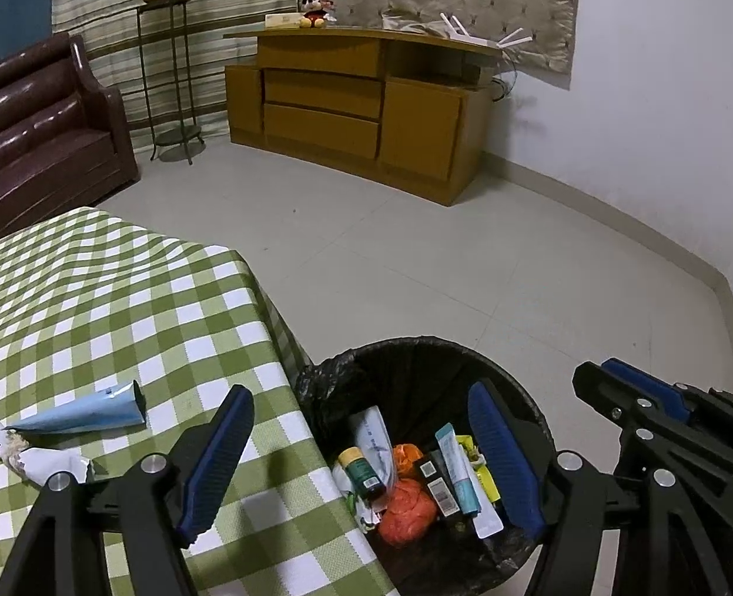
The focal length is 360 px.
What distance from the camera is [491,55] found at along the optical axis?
1.138 meters

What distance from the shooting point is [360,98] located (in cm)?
130.5

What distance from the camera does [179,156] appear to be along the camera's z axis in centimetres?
170.5

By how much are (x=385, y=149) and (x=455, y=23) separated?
72.1 cm

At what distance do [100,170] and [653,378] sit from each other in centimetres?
193.7

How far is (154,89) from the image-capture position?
150.4cm

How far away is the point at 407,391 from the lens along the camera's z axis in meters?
0.326

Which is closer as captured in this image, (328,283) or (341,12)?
(328,283)

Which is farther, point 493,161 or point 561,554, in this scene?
point 493,161

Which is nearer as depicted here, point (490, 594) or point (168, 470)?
point (168, 470)

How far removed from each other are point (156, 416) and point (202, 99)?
2.176 metres

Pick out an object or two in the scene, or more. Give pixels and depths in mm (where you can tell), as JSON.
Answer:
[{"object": "light blue squeezed tube", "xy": [84, 415], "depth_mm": 121}, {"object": "plant stand", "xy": [166, 79], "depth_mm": 1505}, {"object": "teal tube", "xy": [458, 468], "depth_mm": 281}, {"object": "crumpled white paper", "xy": [31, 456]}, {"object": "black lined trash bin", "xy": [417, 359], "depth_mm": 315}, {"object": "brown leather sofa", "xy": [2, 138]}]

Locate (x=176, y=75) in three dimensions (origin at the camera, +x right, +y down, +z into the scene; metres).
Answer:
(-0.957, -1.128, 1.382)

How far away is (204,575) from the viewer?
9.0 centimetres

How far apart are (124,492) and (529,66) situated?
1.806m

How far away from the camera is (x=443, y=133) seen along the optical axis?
1.225 m

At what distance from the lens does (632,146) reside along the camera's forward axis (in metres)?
1.210

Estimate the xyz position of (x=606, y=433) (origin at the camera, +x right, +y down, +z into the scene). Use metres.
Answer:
(0.622, 0.348, 0.734)
